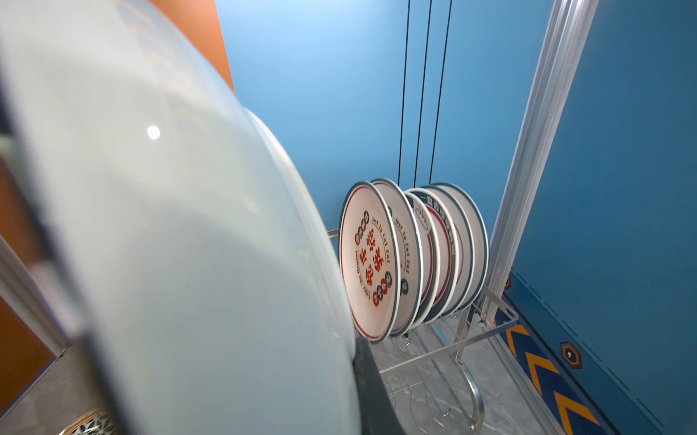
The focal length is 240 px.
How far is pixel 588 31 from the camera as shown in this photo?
15.85 inches

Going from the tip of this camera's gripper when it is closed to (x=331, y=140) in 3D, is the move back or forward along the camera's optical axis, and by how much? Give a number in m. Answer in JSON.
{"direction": "forward", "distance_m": 0.411}

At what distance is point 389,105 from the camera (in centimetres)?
48.2

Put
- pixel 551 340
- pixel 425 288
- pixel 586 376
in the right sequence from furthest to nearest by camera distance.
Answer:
pixel 551 340 → pixel 586 376 → pixel 425 288

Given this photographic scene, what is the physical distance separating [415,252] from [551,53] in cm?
46.2

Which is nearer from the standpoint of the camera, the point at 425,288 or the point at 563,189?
the point at 425,288

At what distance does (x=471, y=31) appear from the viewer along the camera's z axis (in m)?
0.435

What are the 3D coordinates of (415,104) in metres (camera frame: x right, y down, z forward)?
(0.147, -0.200, 0.484)

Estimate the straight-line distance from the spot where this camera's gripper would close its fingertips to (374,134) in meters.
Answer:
0.462

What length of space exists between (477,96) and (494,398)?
1.910 ft

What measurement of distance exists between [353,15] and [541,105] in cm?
38.5

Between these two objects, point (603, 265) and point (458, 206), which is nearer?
point (458, 206)

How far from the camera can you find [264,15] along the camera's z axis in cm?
40.9

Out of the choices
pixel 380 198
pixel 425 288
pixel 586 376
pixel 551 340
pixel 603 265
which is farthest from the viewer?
pixel 551 340

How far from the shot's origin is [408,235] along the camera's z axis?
0.275 metres

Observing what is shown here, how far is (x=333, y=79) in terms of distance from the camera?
0.457m

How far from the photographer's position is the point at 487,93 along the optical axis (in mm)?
482

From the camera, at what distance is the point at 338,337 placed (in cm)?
7.6

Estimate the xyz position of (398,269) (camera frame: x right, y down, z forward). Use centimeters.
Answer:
(6.5, 6.0, 27.6)

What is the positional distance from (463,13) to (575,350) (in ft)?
2.020

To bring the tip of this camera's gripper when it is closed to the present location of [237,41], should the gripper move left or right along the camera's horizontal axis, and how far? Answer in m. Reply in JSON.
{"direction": "left", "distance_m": 0.179}

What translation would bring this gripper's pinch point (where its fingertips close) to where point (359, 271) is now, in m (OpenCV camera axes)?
(0.028, 0.035, 0.284)

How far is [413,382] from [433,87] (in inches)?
23.11

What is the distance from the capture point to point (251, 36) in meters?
0.420

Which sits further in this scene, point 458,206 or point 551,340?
point 551,340

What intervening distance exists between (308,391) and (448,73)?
1.761 feet

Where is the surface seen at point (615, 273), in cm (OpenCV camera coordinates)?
(43.7, 9.1, 38.8)
